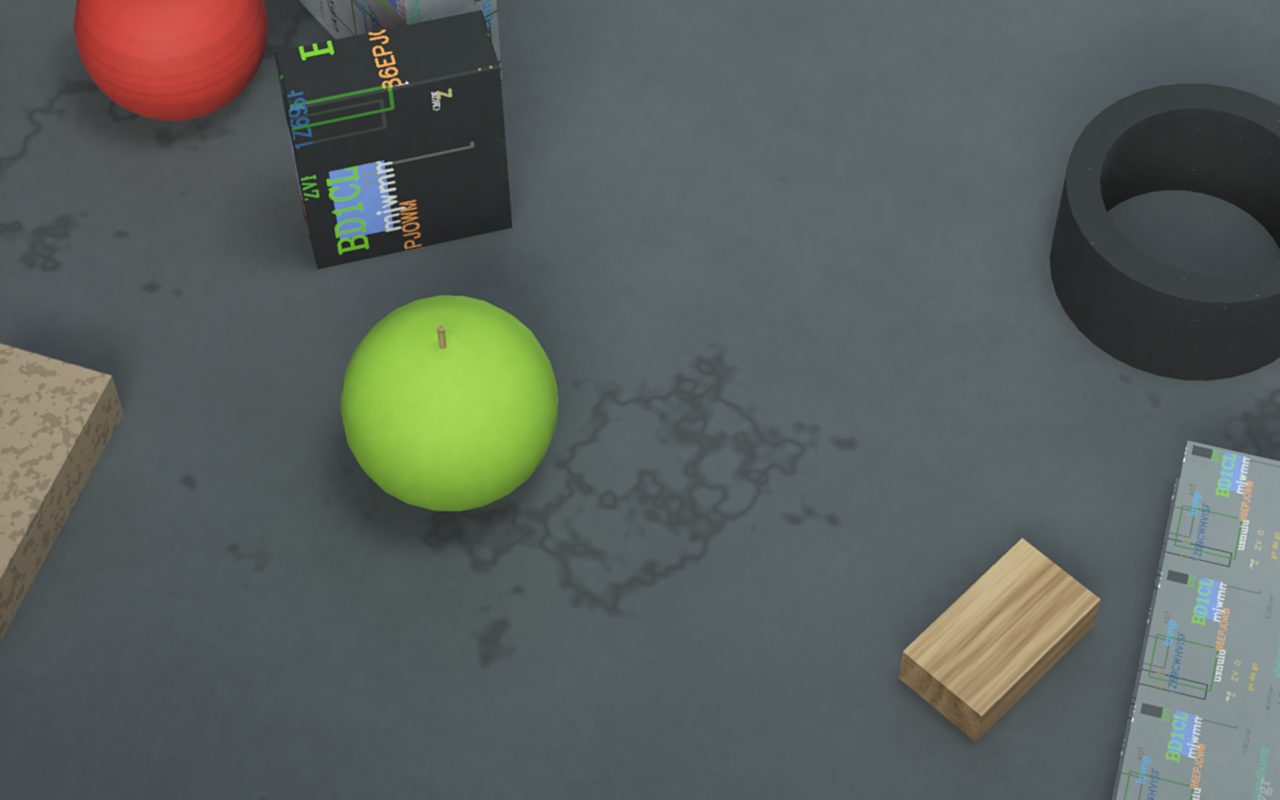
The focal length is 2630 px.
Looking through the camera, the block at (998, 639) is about 873 mm away.
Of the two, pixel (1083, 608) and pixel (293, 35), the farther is pixel (293, 35).
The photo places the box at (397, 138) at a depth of 934 mm.
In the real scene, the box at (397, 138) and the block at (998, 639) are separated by 275 mm, point to point.
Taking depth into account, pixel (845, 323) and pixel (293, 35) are 257 mm apart.
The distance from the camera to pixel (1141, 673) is 859 mm.
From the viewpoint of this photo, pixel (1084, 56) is 1040 mm away.
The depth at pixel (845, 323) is 969 mm.
